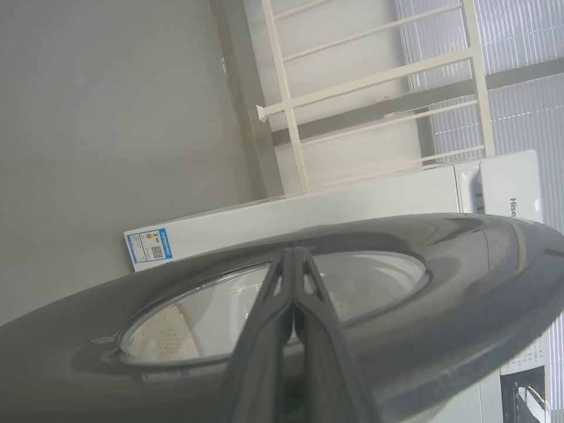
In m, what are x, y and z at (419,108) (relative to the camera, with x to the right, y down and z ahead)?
(0.500, -0.376, 1.002)

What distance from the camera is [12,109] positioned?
0.461 meters

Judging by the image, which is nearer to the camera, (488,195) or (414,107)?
(488,195)

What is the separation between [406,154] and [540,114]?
0.492m

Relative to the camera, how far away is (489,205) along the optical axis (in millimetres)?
397

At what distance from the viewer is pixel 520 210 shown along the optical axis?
39.0cm

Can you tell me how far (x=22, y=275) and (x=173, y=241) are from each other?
233 millimetres

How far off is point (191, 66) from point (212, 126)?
7.37 inches

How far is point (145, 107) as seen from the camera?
0.707 m

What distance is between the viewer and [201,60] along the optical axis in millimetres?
936

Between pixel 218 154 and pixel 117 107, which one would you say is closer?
pixel 117 107

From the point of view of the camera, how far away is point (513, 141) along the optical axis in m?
0.981

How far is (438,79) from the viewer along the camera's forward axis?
956mm

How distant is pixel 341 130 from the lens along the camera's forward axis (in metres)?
1.090

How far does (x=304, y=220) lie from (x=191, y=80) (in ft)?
2.128

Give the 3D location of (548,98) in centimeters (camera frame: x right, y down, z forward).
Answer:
(95.1, -40.2, 92.3)

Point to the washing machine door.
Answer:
(483,277)

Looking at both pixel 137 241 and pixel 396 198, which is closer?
pixel 396 198
